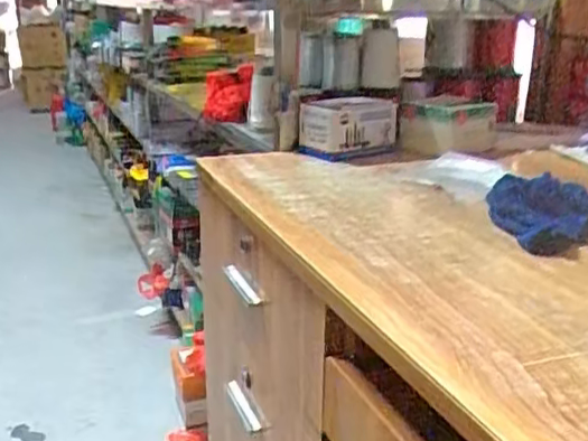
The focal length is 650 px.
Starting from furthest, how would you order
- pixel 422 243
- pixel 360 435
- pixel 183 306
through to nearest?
pixel 183 306 → pixel 422 243 → pixel 360 435

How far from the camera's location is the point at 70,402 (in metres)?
1.63

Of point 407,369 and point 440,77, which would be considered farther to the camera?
point 440,77

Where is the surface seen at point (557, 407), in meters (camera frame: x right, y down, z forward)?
(0.147, 0.105, 0.363)

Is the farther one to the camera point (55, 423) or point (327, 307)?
point (55, 423)

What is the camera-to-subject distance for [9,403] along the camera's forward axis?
1629 millimetres

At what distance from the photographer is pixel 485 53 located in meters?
1.19

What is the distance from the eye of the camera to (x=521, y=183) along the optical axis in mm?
688

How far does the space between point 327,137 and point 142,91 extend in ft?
4.60

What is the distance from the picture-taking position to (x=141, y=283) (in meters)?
2.01

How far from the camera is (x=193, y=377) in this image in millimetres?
1423

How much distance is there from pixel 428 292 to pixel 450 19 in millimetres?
725

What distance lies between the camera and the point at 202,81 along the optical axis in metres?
1.68

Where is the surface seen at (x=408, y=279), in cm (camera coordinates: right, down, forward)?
(9.2, 4.8, 52.6)

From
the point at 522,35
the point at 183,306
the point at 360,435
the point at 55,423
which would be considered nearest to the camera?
the point at 360,435

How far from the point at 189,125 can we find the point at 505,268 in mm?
1474

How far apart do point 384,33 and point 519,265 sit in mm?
596

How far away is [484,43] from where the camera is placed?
117.7 centimetres

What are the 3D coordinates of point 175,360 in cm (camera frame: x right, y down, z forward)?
(-27.6, 32.7, 150.5)

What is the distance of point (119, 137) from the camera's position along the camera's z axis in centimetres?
268.2

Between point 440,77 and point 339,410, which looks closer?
point 339,410

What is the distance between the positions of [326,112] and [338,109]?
22mm

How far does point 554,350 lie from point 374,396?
14.1cm
